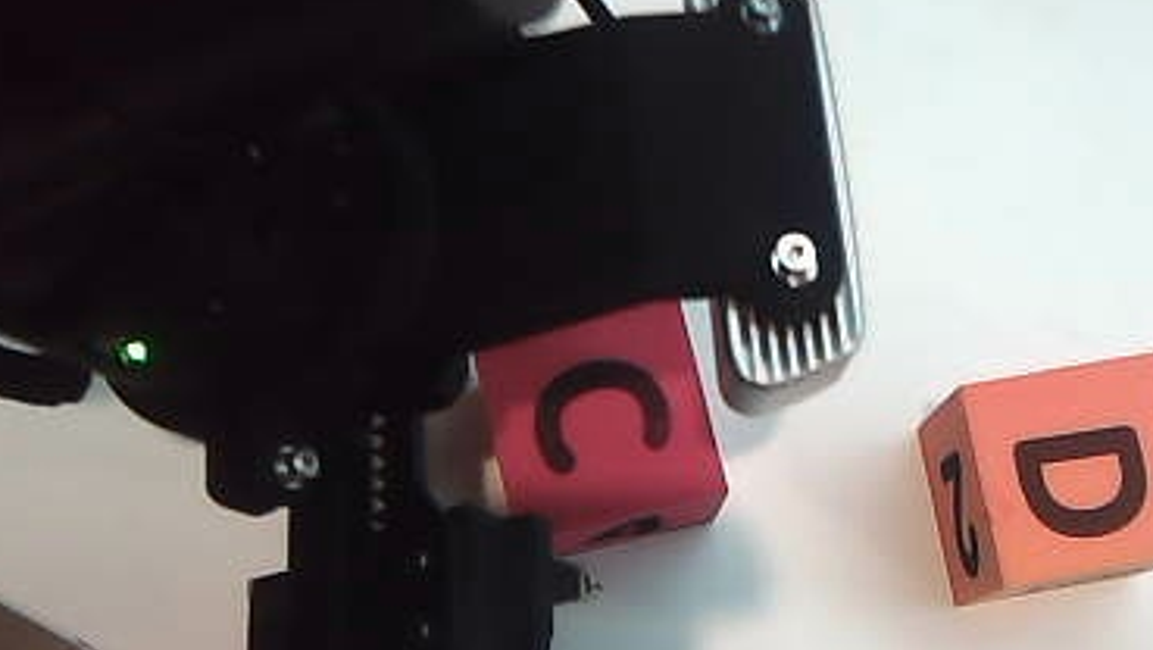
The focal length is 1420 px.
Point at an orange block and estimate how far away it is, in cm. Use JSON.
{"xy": [1057, 467], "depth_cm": 34.0}
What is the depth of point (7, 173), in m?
0.16
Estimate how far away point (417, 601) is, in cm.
22.8
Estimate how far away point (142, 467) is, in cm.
36.8
